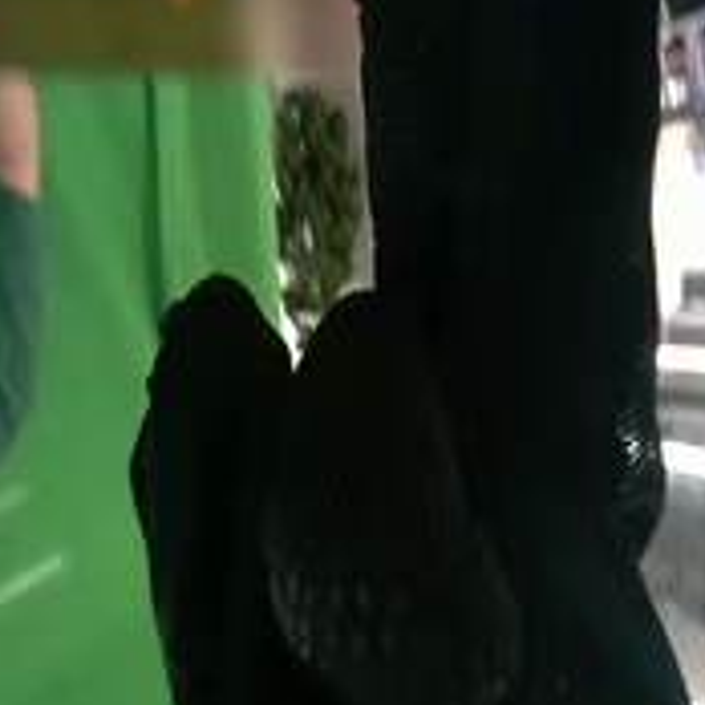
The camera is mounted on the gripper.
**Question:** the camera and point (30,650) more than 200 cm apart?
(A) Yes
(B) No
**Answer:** (B)

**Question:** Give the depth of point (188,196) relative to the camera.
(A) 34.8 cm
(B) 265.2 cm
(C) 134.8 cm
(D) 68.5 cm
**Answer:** (C)

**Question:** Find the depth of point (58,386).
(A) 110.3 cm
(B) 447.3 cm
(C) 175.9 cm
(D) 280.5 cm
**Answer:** (A)

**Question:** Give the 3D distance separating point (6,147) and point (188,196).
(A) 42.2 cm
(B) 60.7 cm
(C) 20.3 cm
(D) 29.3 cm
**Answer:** (B)

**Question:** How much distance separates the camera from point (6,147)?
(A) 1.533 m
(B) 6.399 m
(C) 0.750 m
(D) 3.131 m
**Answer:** (C)

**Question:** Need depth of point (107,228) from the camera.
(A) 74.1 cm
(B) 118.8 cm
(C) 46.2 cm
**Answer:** (B)

